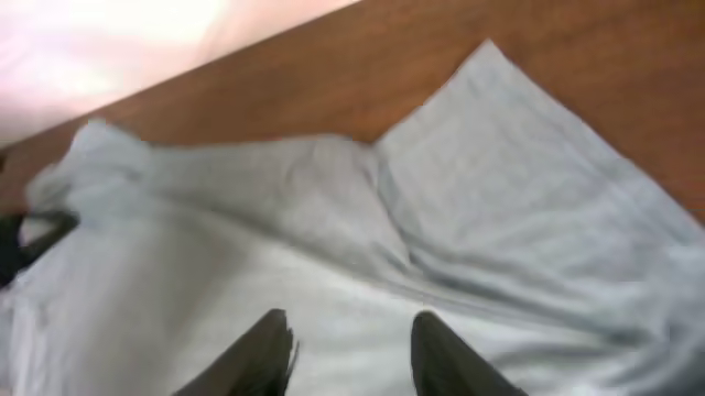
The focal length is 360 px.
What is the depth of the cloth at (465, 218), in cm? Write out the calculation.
Physical span ≈ 54.8 cm
Opposite edges: (79, 218), (692, 218)
Apparent span = 692 − 79 = 613 px
Distance from the camera = focal length × physical span ÷ apparent span = 360 × 54.8 ÷ 613 = 32.2 cm
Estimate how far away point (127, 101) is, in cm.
42.7
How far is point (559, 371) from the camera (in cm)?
21.5
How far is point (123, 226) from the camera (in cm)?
38.0
